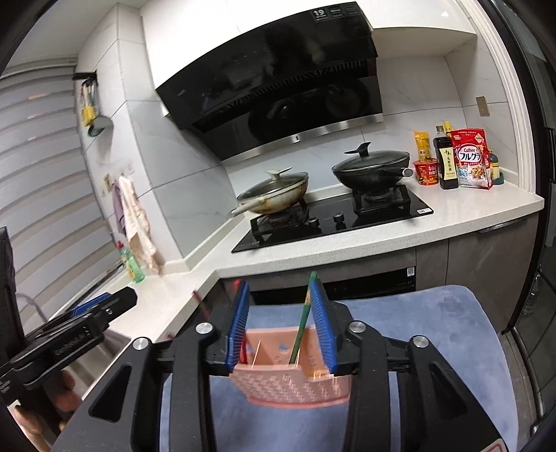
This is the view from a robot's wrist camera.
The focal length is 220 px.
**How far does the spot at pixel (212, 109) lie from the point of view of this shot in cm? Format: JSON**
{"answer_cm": 78.1}

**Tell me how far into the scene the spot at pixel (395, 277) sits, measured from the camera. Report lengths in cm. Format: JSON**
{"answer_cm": 60.4}

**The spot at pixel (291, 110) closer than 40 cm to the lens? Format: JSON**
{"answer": false}

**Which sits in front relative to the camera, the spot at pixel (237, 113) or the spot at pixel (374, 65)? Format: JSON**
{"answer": "spot at pixel (374, 65)"}

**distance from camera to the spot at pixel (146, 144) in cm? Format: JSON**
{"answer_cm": 69.1}

